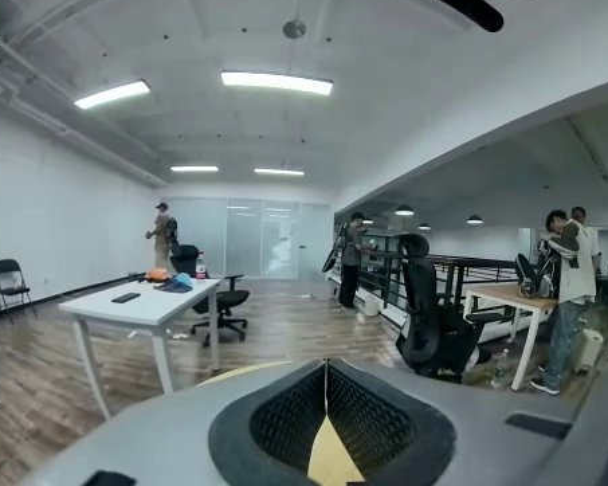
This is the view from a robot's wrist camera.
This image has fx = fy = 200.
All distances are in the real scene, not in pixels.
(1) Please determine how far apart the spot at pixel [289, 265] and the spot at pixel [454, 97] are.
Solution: ~546 cm
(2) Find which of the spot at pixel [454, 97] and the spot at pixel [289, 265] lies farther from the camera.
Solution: The spot at pixel [289, 265]
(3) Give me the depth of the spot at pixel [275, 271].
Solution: ~607 cm
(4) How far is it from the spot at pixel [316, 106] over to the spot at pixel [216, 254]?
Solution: ~464 cm
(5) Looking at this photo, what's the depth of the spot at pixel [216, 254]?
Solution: ~584 cm
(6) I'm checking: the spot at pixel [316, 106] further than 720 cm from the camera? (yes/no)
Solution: No
